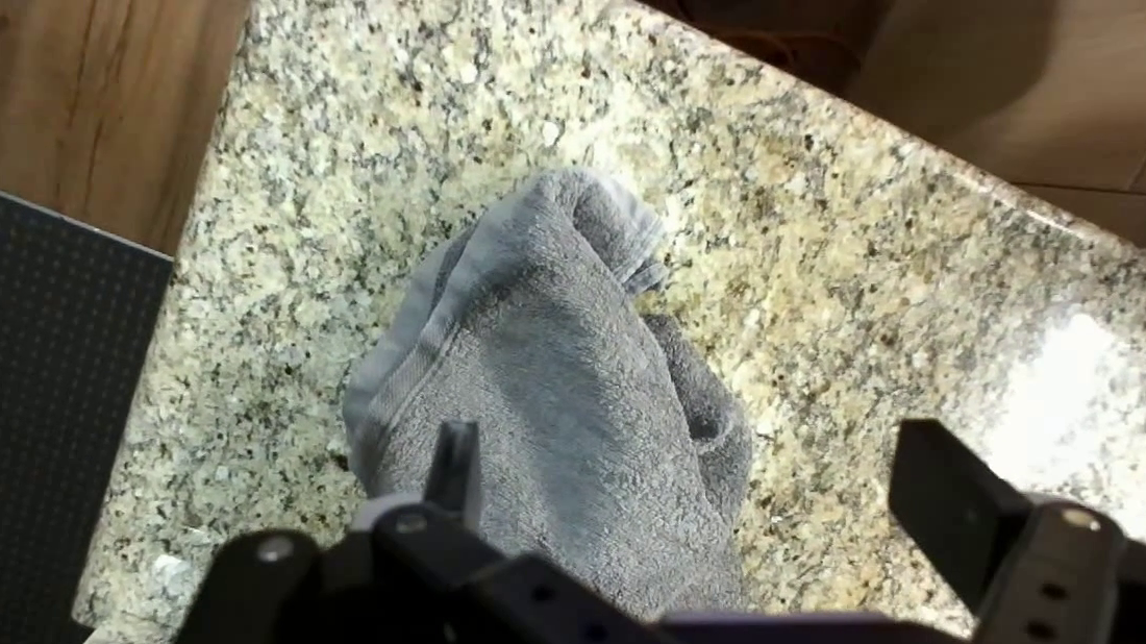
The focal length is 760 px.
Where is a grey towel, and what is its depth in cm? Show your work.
Position in the image: (518, 350)
Edges: (405, 299), (749, 455)
Apparent size = sqrt((749 - 405)^2 + (455 - 299)^2) = 378 px
Real size: about 22.2 cm
Depth = focal length * real size / apparent size = 760 * 22.2 / 378 = 44.6 cm
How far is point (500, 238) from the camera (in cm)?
40.3
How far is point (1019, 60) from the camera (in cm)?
79.9
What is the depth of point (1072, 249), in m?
0.474
